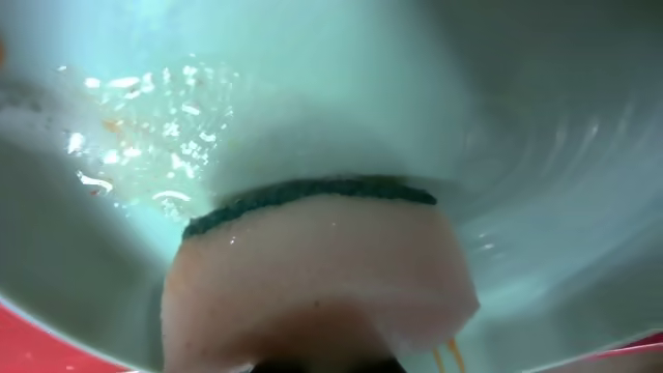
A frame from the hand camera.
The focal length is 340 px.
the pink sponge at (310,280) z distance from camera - 72 mm
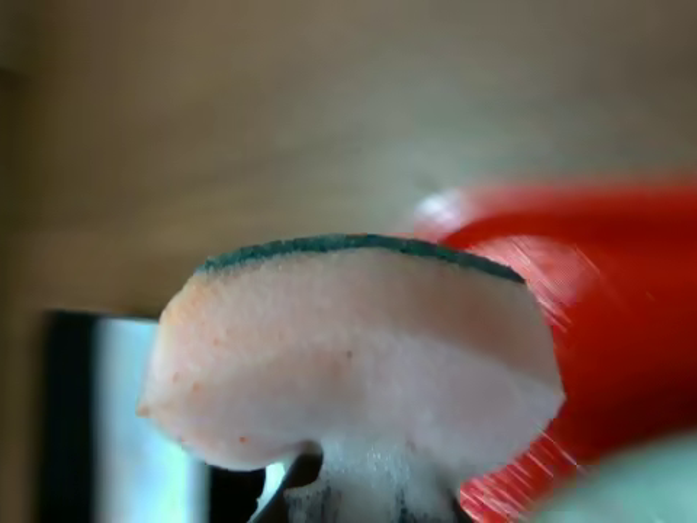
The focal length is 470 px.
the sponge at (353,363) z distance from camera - 73 mm
